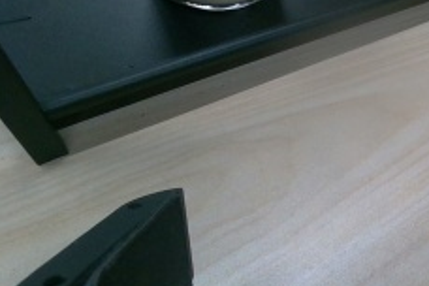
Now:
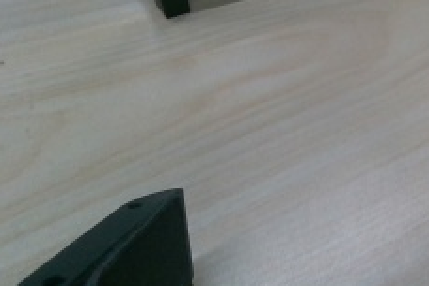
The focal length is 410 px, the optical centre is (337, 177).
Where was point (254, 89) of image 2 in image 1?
hidden
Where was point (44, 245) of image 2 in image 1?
out of view
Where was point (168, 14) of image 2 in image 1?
[38, 160]
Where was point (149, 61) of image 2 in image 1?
[8, 224]
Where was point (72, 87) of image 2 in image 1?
out of view
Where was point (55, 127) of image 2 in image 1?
out of view
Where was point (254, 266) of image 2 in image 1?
out of view
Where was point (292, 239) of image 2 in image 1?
out of view
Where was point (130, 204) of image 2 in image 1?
on the gripper
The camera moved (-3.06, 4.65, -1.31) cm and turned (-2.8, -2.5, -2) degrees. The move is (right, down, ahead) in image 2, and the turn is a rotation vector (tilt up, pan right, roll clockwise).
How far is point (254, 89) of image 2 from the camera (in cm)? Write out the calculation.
Match in image 1: hidden, so can't triangulate
Depth ≈ 14.4 cm
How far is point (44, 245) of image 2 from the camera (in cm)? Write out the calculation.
Match in image 1: out of view, so can't triangulate
Depth ≈ 10.7 cm
